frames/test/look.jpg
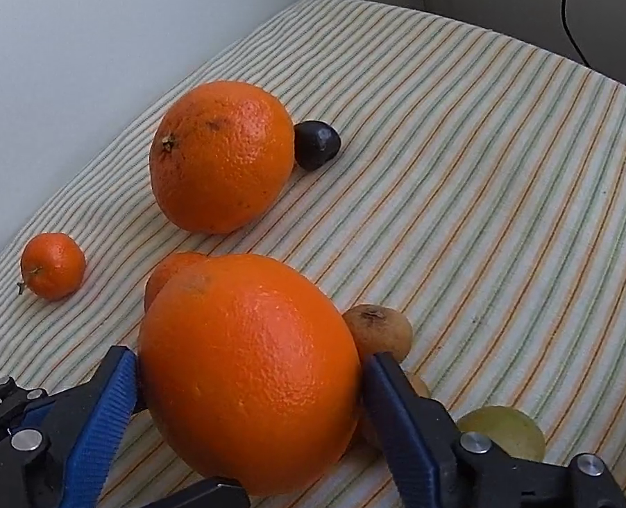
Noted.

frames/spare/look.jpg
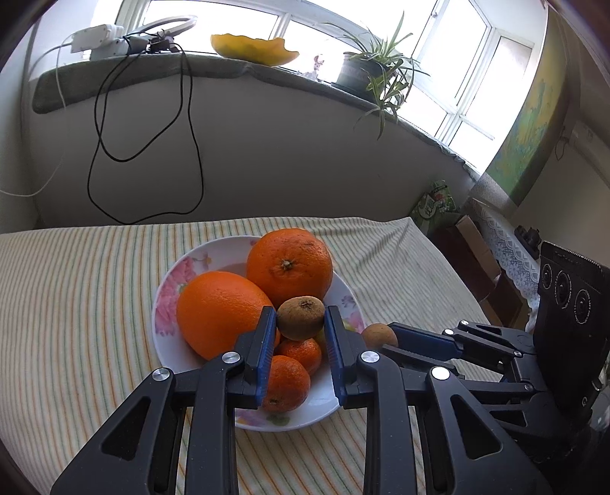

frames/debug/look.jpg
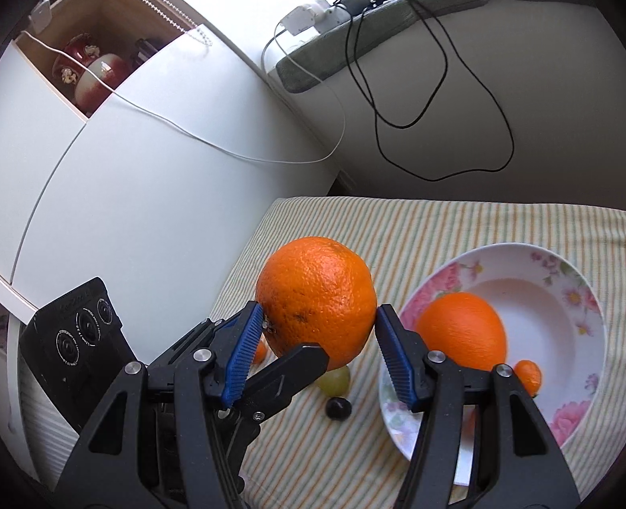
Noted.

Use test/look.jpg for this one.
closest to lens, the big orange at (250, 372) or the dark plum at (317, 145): the big orange
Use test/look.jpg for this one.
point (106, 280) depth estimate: 20.2 cm
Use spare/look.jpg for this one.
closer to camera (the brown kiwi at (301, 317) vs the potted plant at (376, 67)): the brown kiwi
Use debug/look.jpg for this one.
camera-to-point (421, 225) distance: 24.0 cm
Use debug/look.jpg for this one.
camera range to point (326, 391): 19.4 cm
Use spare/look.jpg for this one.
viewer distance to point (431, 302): 30.7 cm
